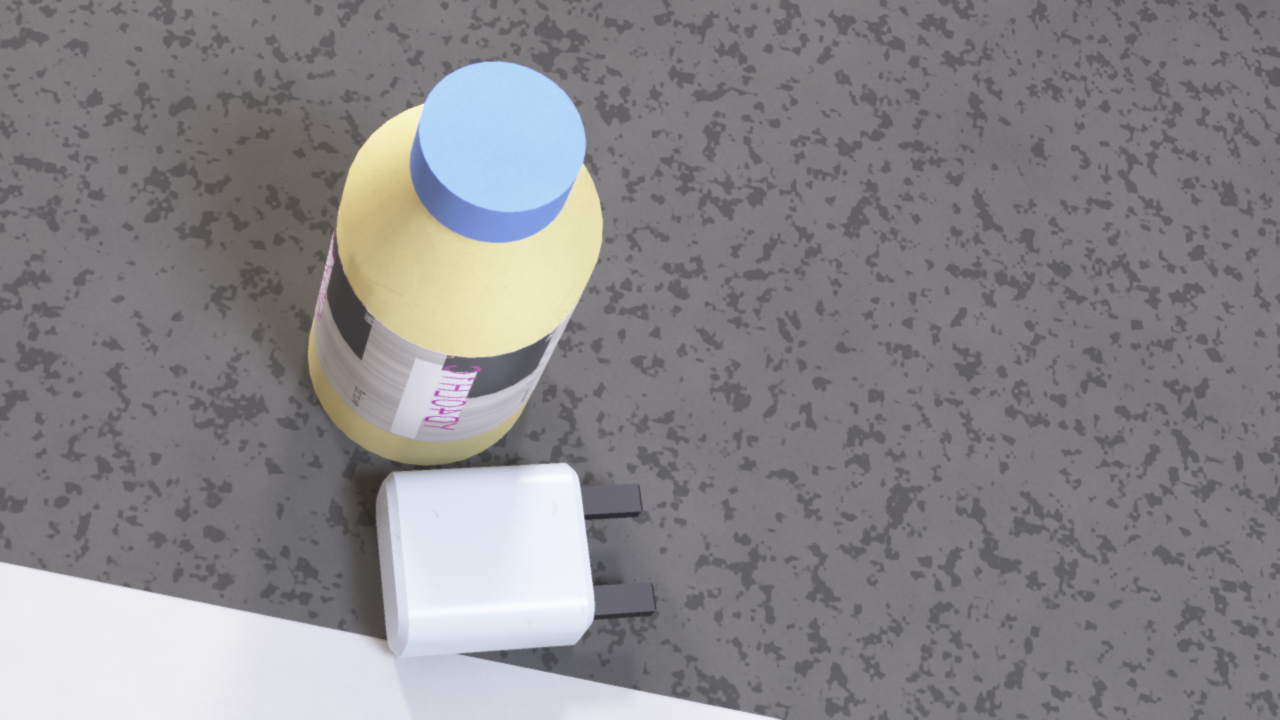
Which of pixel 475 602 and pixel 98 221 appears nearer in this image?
pixel 475 602

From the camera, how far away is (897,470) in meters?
0.50

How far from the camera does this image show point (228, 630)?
0.45 m

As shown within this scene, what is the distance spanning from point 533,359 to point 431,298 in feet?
0.12

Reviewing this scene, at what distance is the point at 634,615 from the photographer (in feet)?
1.52

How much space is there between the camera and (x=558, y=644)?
1.509ft

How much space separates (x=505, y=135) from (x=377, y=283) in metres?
0.04

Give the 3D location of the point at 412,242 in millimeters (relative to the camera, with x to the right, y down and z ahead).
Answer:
(-42, -21, 401)

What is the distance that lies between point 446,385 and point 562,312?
3.1 centimetres

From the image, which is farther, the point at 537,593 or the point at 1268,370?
the point at 1268,370

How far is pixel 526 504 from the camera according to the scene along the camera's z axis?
0.45 m

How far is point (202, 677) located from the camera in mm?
448

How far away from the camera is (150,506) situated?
45.9 centimetres

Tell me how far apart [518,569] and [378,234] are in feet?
0.27

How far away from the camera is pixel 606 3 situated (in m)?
0.53

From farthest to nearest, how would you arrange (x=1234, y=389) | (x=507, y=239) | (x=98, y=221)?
(x=1234, y=389) > (x=98, y=221) > (x=507, y=239)

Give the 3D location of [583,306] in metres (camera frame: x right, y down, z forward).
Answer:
(-0.013, -0.012, 0.499)
